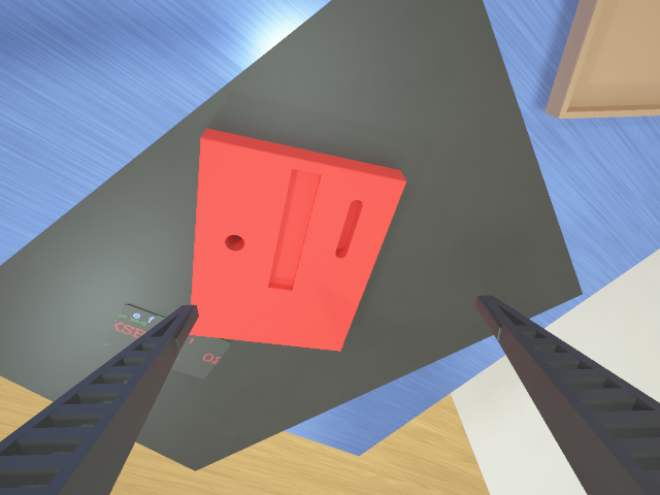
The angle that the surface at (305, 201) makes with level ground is 0 degrees.
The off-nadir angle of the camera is 34 degrees.
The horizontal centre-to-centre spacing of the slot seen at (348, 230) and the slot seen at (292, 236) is 36 millimeters.
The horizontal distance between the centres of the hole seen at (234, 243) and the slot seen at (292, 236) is 36 millimeters.
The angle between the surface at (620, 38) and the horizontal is 0 degrees.
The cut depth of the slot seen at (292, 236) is 5 millimeters.
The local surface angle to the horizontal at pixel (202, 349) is 0 degrees.
